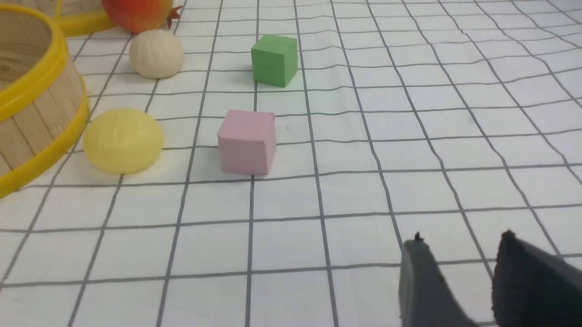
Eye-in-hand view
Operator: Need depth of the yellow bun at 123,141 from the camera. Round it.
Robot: Approx. 29cm.
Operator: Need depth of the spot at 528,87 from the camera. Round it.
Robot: Approx. 38cm.
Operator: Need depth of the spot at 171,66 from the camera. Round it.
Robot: Approx. 40cm.
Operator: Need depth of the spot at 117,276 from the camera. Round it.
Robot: Approx. 25cm.
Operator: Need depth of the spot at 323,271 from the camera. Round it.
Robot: Approx. 25cm.
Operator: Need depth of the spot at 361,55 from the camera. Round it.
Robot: Approx. 44cm.
